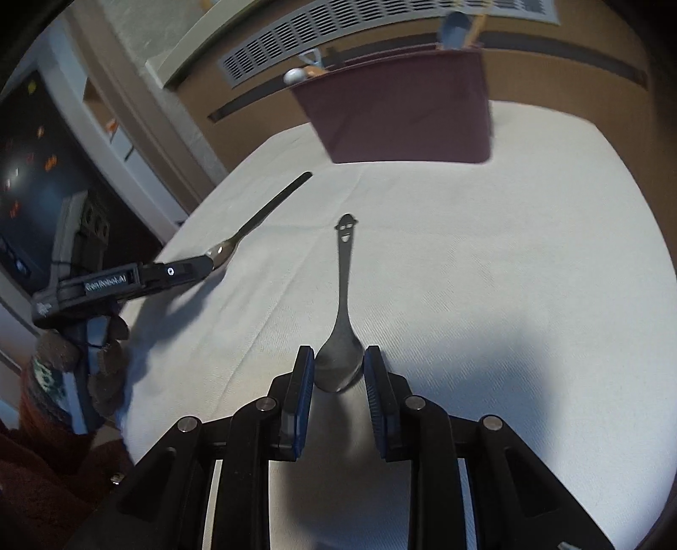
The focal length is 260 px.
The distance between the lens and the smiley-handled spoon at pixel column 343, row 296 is 15.5 cm.
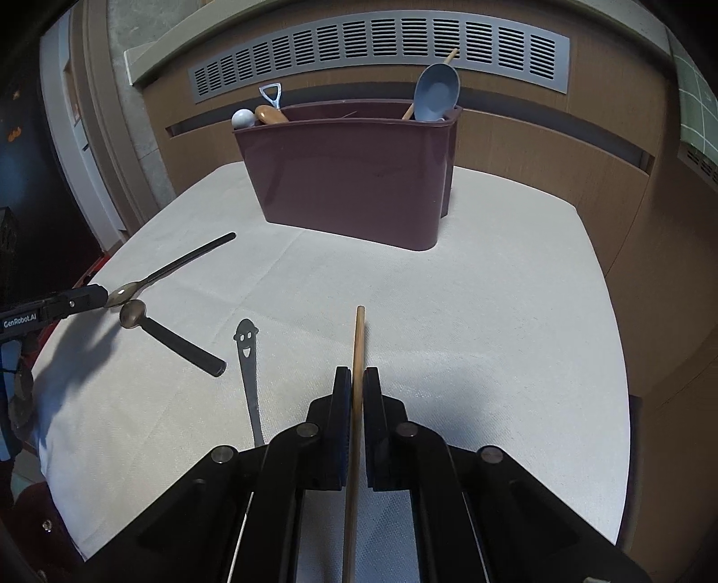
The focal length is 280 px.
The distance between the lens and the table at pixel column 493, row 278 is 18.8 cm.
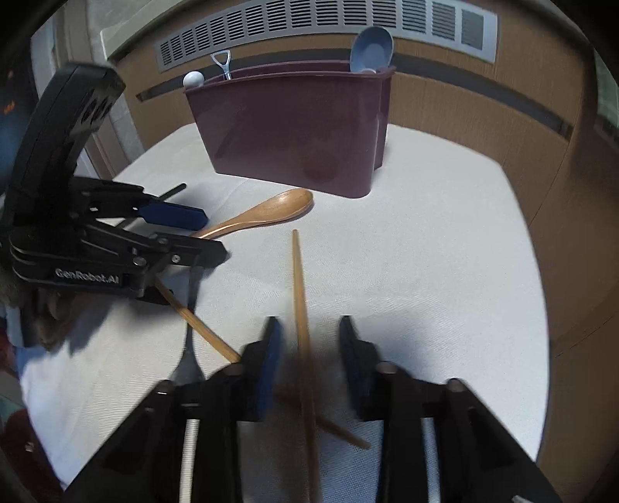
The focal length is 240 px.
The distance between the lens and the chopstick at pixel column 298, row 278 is 14.8 cm.
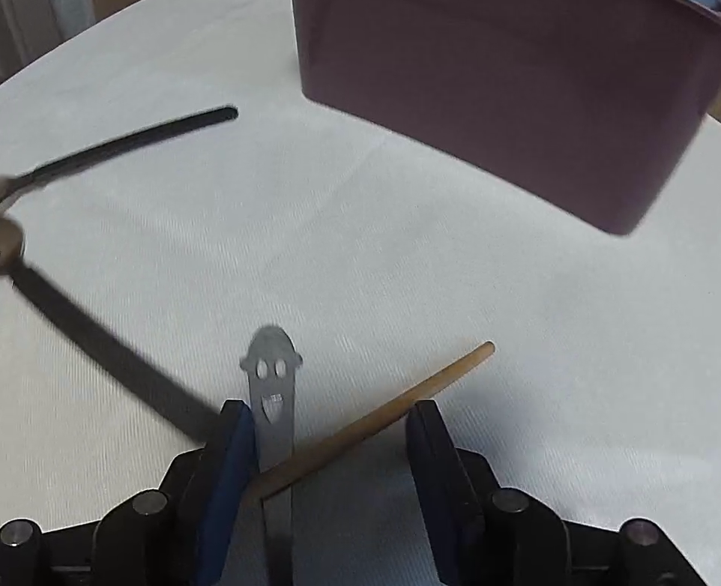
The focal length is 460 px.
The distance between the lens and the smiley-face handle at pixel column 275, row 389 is 13.0 cm.
